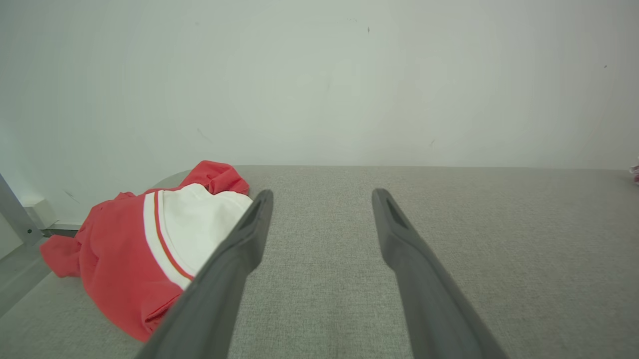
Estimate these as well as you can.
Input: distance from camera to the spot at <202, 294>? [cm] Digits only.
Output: 5.9
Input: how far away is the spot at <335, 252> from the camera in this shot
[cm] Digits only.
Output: 25.7
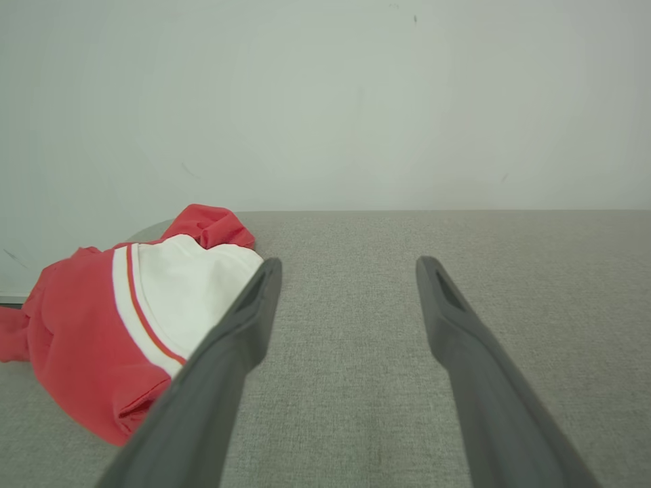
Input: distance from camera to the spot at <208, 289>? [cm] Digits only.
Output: 24.1
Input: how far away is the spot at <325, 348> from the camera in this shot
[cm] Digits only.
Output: 23.6
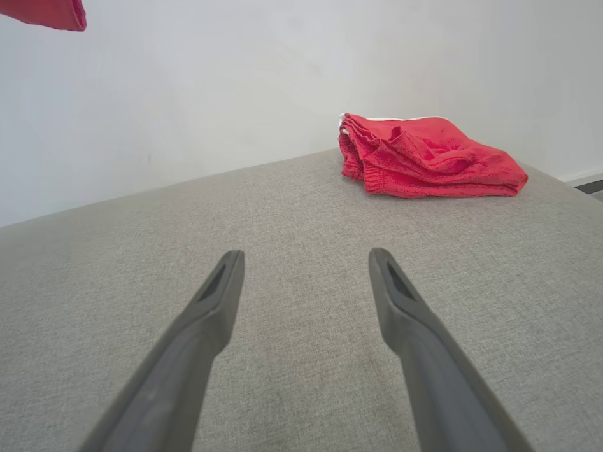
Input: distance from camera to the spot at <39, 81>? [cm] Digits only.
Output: 49.2
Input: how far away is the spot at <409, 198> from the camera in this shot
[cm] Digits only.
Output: 29.0
